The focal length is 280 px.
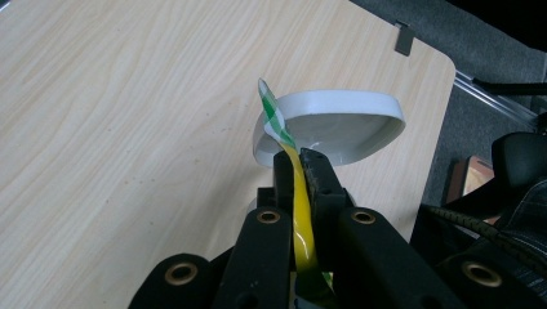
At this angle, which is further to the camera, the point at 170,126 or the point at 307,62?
the point at 307,62

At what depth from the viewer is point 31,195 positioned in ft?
0.803

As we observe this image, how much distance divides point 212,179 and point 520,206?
0.270m

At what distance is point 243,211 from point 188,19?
233mm

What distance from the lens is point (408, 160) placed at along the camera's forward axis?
0.329 m

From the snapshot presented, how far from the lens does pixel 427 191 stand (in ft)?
3.563

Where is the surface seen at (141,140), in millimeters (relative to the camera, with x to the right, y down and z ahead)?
(-131, -14, 277)

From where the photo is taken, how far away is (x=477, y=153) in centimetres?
117.9

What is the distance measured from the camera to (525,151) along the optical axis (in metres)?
0.339

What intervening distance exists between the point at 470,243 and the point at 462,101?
1.020m

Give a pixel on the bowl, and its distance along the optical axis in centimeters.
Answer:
[336,129], 15.4 centimeters

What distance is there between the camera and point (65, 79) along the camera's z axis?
0.280 metres

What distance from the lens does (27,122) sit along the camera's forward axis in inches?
10.30

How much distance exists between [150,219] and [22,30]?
24.0cm

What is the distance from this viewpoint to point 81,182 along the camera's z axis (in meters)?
0.255

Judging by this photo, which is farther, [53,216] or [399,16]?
[399,16]

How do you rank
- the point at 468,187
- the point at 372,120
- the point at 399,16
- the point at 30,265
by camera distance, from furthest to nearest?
the point at 399,16 > the point at 468,187 > the point at 30,265 > the point at 372,120

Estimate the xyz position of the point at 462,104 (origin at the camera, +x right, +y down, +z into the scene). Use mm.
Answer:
(836, -221, 1233)
